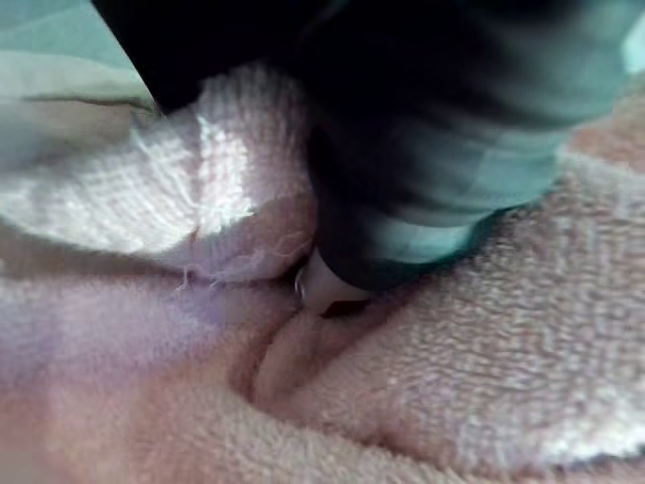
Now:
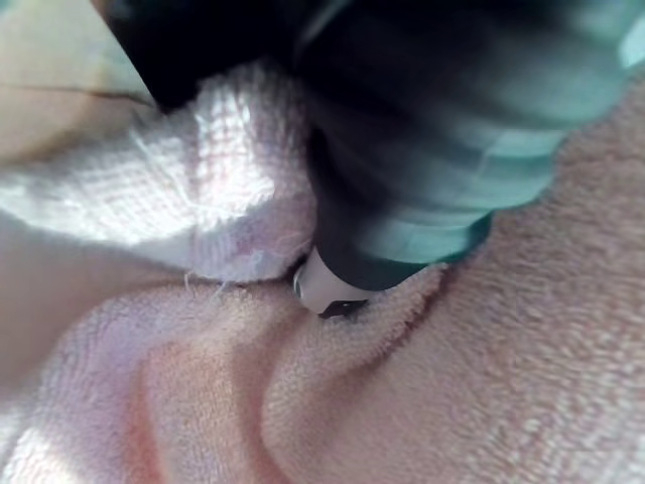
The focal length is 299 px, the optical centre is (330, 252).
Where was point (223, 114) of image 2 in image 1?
moved
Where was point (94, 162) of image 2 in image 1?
moved
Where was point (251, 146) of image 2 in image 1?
moved
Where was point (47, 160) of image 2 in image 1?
moved
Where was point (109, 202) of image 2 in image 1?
moved
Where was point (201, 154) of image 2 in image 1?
moved
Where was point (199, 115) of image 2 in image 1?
moved
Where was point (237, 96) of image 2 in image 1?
moved
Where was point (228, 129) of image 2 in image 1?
moved
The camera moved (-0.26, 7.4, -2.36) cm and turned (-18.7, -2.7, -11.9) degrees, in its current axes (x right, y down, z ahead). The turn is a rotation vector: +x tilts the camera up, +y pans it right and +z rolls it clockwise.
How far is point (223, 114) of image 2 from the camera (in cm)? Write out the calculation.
In image 1: it moved, so can't triangulate
Depth ≈ 7.1 cm
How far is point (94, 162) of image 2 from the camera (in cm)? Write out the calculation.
In image 1: it moved, so can't triangulate
Depth ≈ 7.8 cm
